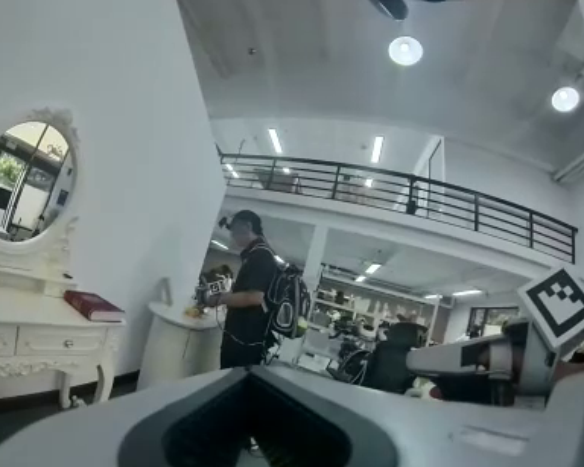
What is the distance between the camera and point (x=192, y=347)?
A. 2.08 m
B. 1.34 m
B
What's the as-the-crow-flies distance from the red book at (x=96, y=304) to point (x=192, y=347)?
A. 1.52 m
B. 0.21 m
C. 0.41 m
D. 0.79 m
D
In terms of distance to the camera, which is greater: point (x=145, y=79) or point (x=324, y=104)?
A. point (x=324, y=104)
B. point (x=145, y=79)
A
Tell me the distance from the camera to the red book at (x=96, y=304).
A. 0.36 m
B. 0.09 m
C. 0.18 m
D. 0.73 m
D
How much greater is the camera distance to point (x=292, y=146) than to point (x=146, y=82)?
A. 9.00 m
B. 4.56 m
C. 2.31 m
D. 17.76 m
B
